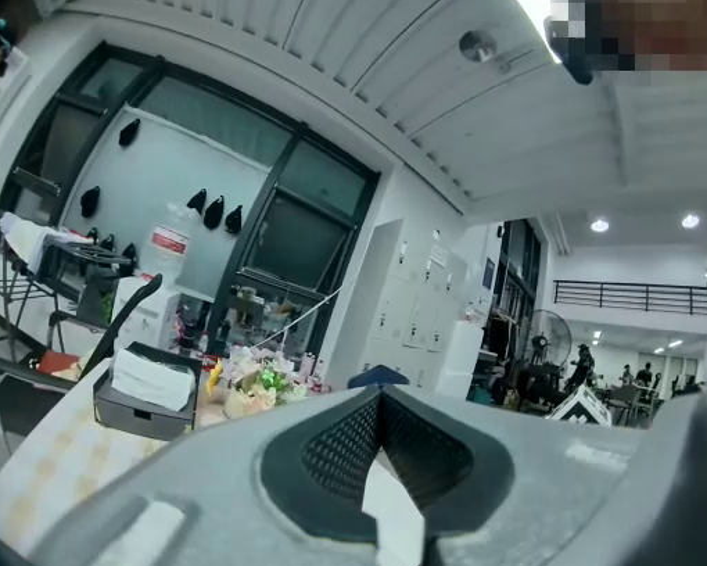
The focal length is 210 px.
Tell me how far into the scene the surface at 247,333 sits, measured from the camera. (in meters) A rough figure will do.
I'd estimate 1.87 meters.
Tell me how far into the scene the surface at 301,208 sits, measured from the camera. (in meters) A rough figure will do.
I'd estimate 1.96 meters.
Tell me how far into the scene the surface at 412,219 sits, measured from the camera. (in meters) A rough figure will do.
I'd estimate 2.12 meters.
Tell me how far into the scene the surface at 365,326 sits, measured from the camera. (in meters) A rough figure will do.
I'd estimate 1.46 meters.
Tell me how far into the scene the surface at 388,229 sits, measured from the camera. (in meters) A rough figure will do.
I'd estimate 1.64 meters.
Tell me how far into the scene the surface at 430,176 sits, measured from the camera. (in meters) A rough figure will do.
I'd estimate 2.12 meters.
